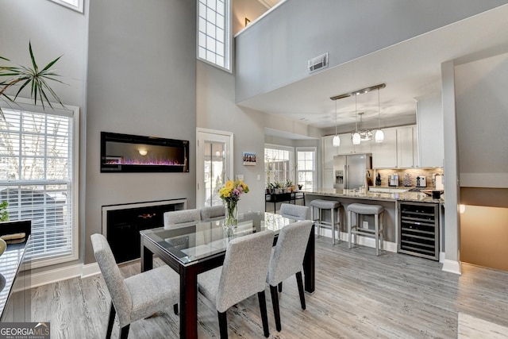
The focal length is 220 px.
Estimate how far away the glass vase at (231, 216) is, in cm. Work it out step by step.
Opposite edges: (230, 200), (230, 236)
True span ≈ 38.3 cm
Span in the image = 236 - 200 = 36 px
Distance from the camera = focal length * true span / span in the image = 220 * 38.3 / 36 = 234.1 cm
